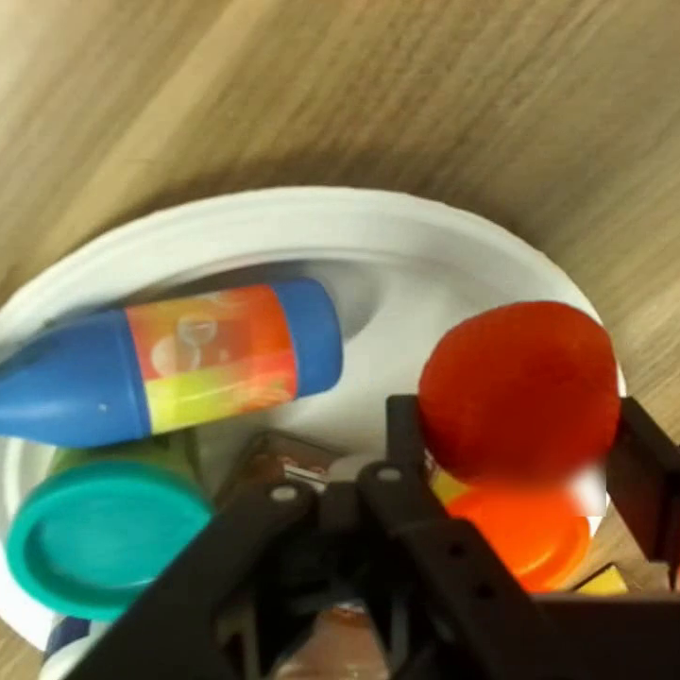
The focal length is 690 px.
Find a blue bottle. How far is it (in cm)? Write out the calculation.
Position in the image: (101, 379)
Endpoints: (86, 317), (109, 445)
Span in pixels = √((109 − 86)² + (445 − 317)²) = 130 px
Actual span ≈ 3.2 cm
Depth = focal length × actual span / span in pixels = 690 × 3.2 / 130 = 17.0 cm
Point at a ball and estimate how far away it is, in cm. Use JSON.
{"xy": [522, 392], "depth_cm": 14.8}
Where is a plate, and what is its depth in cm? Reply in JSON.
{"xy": [309, 221], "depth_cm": 17.1}
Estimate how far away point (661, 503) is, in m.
0.133
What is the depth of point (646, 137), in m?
0.201
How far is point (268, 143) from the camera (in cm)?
18.1
